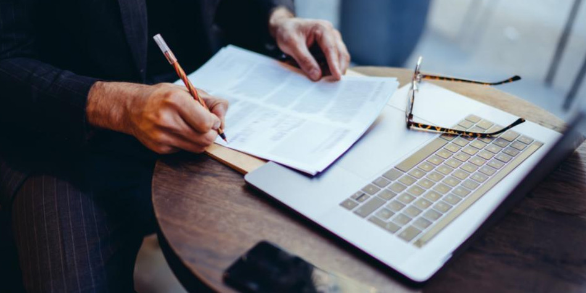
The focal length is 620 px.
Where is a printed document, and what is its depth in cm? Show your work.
Pixel: (290, 108)
Opposite edges: (177, 82), (369, 125)
Size in pixels = sqrt((369 - 177)^2 + (125 - 82)^2) = 197 px
Real size ≈ 26.0 cm
Distance = focal length * real size / size in pixels = 620 * 26.0 / 197 = 81.8 cm
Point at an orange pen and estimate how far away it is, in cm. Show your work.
Pixel: (182, 75)
Opposite edges: (155, 36), (227, 142)
Size in pixels = sqrt((227 - 155)^2 + (142 - 36)^2) = 128 px
Real size ≈ 15.3 cm
Distance = focal length * real size / size in pixels = 620 * 15.3 / 128 = 74.1 cm
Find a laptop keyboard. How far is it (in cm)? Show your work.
Pixel: (440, 181)
Opposite edges: (367, 220), (528, 137)
Size in pixels = sqrt((528 - 367)^2 + (220 - 137)^2) = 181 px
Real size ≈ 20.0 cm
Distance = focal length * real size / size in pixels = 620 * 20.0 / 181 = 68.5 cm
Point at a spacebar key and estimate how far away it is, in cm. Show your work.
Pixel: (421, 155)
Opposite edges: (398, 169), (445, 140)
Size in pixels = sqrt((445 - 398)^2 + (169 - 140)^2) = 55 px
Real size ≈ 6.4 cm
Distance = focal length * real size / size in pixels = 620 * 6.4 / 55 = 72.1 cm
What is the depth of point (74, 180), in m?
0.848
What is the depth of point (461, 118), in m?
0.808
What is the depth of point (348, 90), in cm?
85.5
